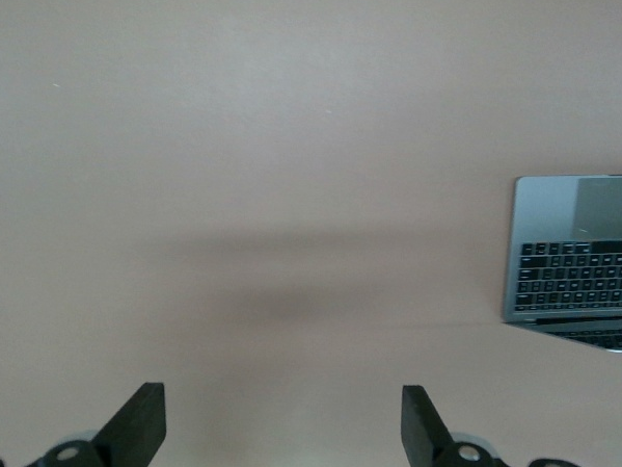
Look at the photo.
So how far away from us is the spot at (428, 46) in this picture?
49.5 cm.

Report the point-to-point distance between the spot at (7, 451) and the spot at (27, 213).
35.8 cm.

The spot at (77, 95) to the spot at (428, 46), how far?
43.0 cm.

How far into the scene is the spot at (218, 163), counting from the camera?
51.0 cm.

